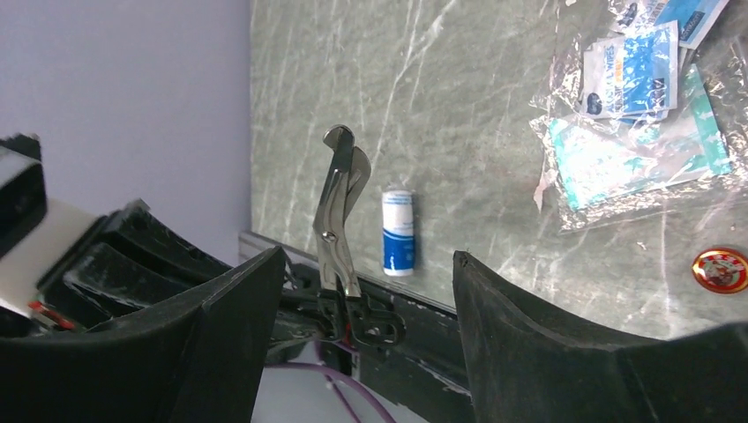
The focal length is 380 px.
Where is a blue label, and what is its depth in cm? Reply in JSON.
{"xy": [398, 260], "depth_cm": 37.6}
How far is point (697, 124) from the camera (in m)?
0.219
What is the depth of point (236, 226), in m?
0.689
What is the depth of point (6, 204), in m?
0.157
